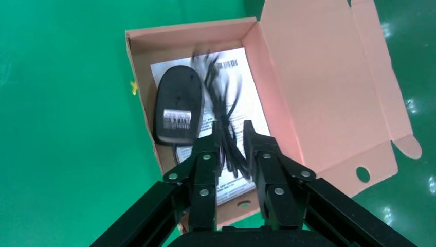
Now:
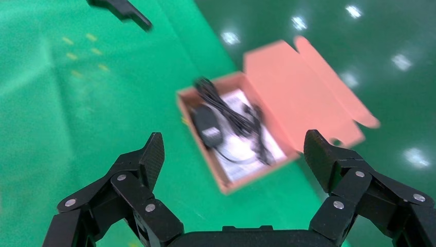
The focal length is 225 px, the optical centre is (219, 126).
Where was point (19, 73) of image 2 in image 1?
out of view
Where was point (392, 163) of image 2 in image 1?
[421, 208]
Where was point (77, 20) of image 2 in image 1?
out of view
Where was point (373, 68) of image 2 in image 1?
out of view
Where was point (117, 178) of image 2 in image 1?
on the gripper
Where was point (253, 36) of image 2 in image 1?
out of view
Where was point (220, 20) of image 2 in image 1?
out of view
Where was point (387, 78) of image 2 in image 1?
out of view
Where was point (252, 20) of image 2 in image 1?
out of view
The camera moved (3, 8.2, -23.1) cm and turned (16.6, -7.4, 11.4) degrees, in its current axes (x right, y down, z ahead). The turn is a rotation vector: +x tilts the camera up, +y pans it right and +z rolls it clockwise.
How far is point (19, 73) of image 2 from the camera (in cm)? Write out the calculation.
Same point in image 1: out of view, so can't triangulate
Estimated depth ≈ 54.5 cm
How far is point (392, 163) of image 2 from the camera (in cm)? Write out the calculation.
Same point in image 1: (421, 208)
Lens distortion: small
Without the rotation = (421, 208) rotated by (-16.6, 7.4, -11.4) degrees = (544, 252)
Shift in x = 544 - 392 = 152 px
Pixels from centre = 544 - 219 = 325 px
Depth = (focal length * move right - pixels from centre * move ahead) / shift = (225 * 3 - 325 * (-23.1)) / 152 = (675 - (-7507.5)) / 152 = 8182.5 / 152 = 53.8 cm
